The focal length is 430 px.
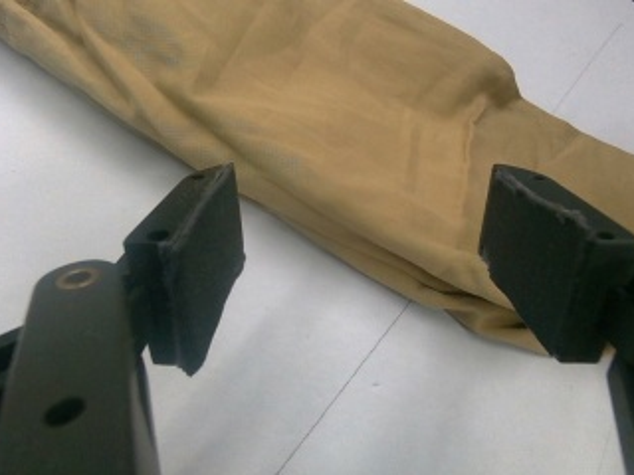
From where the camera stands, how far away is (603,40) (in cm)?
33.5

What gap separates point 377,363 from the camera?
16.1 centimetres

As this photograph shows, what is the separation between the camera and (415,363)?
6.46 inches

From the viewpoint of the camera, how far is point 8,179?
16.8 centimetres

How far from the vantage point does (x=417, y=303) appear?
179 mm

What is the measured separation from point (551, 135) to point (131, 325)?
0.819 ft

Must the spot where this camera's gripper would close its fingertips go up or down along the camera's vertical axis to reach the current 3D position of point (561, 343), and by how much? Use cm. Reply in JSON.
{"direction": "down", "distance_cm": 2.6}

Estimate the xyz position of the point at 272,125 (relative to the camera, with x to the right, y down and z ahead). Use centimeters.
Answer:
(-1.9, -4.9, 19.1)

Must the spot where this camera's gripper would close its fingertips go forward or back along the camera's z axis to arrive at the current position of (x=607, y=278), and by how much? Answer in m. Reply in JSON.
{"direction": "back", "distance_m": 0.031}

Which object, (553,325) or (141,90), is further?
(141,90)

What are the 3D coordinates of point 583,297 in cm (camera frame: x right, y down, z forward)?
(5.0, 1.1, 7.9)

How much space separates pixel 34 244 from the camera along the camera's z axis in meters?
0.16

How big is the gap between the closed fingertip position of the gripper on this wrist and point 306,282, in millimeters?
70

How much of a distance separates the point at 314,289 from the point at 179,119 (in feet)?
0.30

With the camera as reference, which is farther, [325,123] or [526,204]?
[325,123]

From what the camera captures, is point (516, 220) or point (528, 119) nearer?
point (516, 220)

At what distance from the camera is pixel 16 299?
0.478ft

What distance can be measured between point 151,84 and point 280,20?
80 mm

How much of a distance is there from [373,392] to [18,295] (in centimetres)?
12.6

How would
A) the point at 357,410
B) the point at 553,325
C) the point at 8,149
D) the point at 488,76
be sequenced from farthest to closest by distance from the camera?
the point at 488,76 > the point at 8,149 > the point at 357,410 > the point at 553,325

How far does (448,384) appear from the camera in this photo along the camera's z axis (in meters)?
0.16

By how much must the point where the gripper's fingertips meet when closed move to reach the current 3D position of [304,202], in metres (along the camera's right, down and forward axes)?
(-0.014, -0.010, 0.071)

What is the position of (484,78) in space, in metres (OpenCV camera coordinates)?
(0.094, -0.089, 0.237)

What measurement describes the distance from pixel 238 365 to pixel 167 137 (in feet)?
0.32

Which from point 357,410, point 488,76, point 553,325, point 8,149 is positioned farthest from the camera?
point 488,76

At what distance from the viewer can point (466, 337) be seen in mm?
175

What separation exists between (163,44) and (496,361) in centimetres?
20.1
